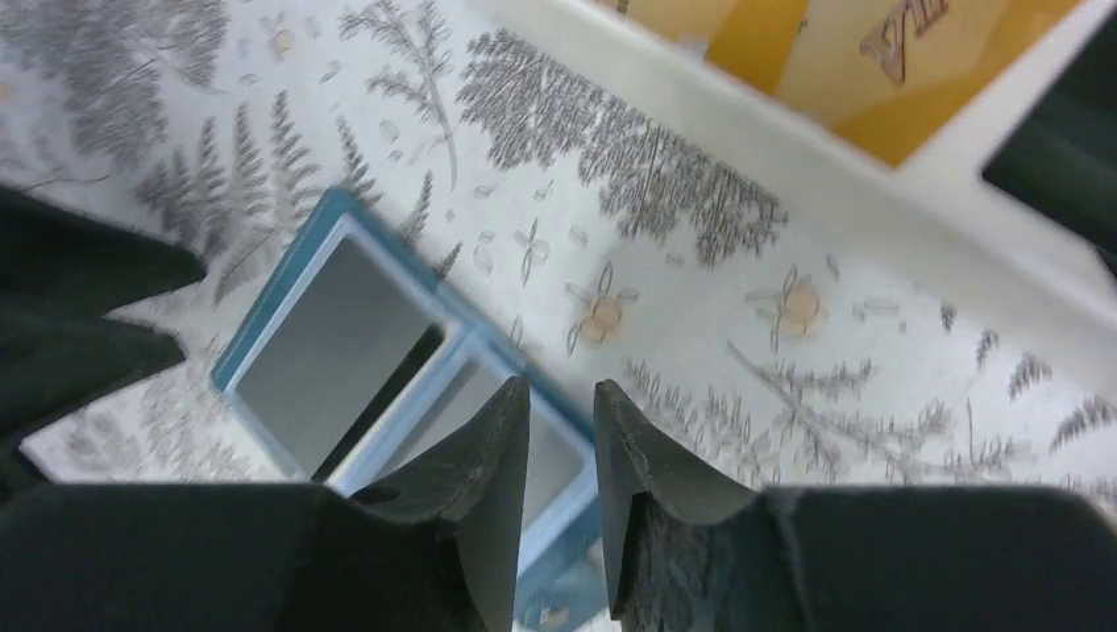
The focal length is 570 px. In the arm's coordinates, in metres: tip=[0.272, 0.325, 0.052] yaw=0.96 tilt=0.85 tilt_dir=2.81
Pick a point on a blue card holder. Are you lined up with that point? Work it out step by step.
Blue card holder: at (358, 328)
Where the gripper would land if it went straight down: (602, 367)
Error right in the picture ≈ -0.088 m
Error up in the picture ≈ 0.012 m
Picture right, in the arm's axes = (cos(yaw), sin(yaw)) = (cos(0.96), sin(0.96)) = (0.574, 0.819)
Picture up, in the arm's axes = (-sin(yaw), cos(yaw)) = (-0.819, 0.574)
Move = error right * picture right + error up * picture up = -0.088 * (0.574, 0.819) + 0.012 * (-0.819, 0.574) = (-0.060, -0.065) m
Goal = tip + move = (0.272, 0.325) + (-0.060, -0.065) = (0.212, 0.260) m
Length of the move = sqrt((-0.060)^2 + (-0.065)^2) = 0.088 m
Lined up (within 0.02 m)? 0.088 >= 0.02, so no
